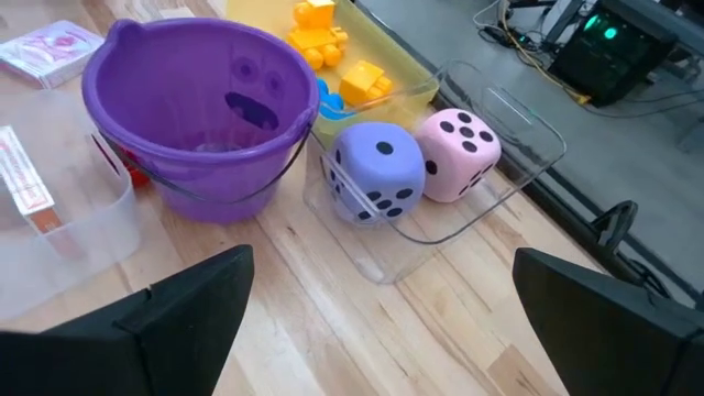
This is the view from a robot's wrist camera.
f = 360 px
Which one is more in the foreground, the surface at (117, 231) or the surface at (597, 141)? the surface at (117, 231)
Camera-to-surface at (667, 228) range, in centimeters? 186.4 centimetres
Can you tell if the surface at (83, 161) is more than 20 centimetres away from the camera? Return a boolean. true
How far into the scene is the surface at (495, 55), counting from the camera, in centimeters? 256.9 centimetres
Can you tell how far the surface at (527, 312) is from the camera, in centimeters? 10.1 centimetres
